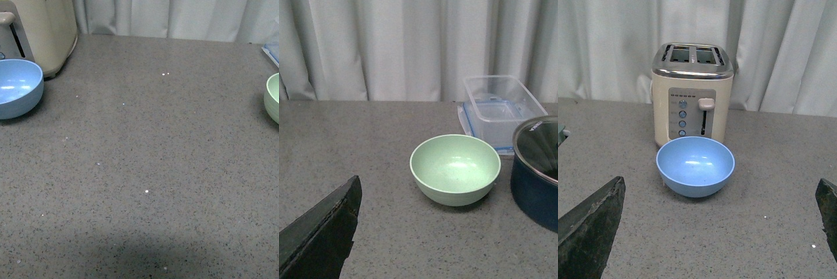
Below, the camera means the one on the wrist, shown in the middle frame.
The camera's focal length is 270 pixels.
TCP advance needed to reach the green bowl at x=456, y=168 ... 280 mm
